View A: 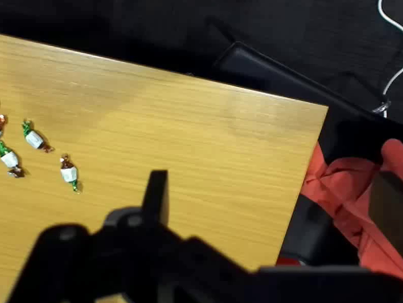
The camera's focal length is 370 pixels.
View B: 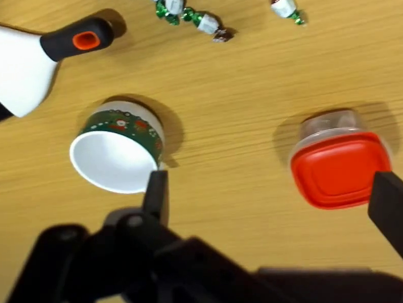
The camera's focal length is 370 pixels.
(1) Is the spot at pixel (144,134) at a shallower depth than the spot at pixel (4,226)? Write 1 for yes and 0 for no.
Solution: 1
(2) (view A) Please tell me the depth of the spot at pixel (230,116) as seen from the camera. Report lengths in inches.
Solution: The depth is 21.5 in.
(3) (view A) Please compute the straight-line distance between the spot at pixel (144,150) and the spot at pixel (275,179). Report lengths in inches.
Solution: Close to 8.1 in.
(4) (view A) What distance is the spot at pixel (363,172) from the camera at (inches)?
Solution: Estimated at 30.9 in.
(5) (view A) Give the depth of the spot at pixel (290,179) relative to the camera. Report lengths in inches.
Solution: Roughly 23.0 in from the viewpoint.
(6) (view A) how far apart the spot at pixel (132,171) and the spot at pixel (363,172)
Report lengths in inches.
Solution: ~19.4 in
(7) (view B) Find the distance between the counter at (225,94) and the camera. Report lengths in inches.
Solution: Roughly 20.0 in.
